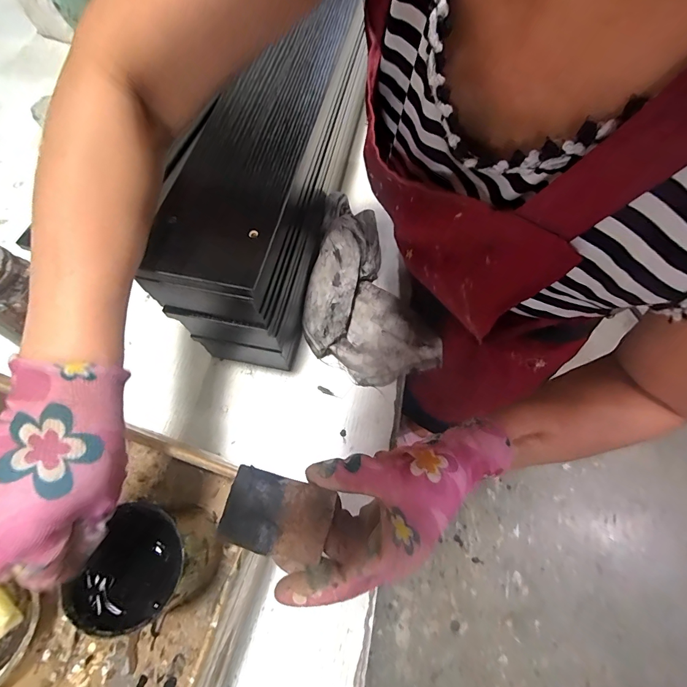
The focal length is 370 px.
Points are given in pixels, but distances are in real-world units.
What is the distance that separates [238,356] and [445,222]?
0.972 ft

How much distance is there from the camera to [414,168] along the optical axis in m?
0.271

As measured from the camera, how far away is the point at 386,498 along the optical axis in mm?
241

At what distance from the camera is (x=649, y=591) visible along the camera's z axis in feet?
3.598

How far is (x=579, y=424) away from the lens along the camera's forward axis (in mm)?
287

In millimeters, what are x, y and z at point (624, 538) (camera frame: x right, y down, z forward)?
(879, 608, 1160)

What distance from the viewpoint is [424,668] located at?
104.4 cm

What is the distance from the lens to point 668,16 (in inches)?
5.21

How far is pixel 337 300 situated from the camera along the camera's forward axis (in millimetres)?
442

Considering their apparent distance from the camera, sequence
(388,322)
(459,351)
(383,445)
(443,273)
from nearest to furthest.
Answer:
(443,273) → (383,445) → (388,322) → (459,351)

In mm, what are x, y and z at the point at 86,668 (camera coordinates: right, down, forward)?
(-221, 279, 319)

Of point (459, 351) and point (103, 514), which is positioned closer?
point (103, 514)

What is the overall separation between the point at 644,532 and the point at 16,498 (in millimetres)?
1604

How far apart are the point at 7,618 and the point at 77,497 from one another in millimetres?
197

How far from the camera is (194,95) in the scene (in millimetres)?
260

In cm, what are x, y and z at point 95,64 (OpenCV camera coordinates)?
(-15.3, -17.2, 22.9)

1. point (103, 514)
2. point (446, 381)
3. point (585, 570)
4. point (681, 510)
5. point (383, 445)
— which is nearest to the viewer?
point (103, 514)

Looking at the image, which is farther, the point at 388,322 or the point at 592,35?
the point at 388,322

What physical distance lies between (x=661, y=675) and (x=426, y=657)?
0.632 meters

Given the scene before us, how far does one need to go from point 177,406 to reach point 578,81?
439 millimetres

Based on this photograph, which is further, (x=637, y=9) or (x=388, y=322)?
(x=388, y=322)

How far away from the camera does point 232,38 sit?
231 mm

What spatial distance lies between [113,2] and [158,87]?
0.044 metres
